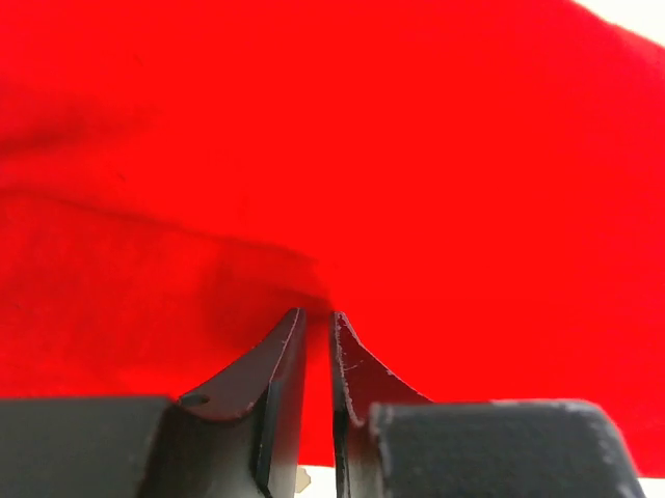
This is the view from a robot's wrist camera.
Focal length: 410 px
For the point at (490, 180) versus the point at (32, 110), the deeper object is the point at (490, 180).
Relative to the camera, the point at (644, 198) sits at a depth of seventeen centimetres.
The z-distance from the camera to the point at (6, 170) is twelve centimetres.
The image puts the point at (611, 178) at a depth of sixteen centimetres.
From where the picture was taken, the point at (646, 72) is about fifteen centimetres away.
The estimated distance from the point at (644, 198) to the point at (611, 178) is two centimetres.
The distance from the camera to the point at (132, 316) is fourteen centimetres.
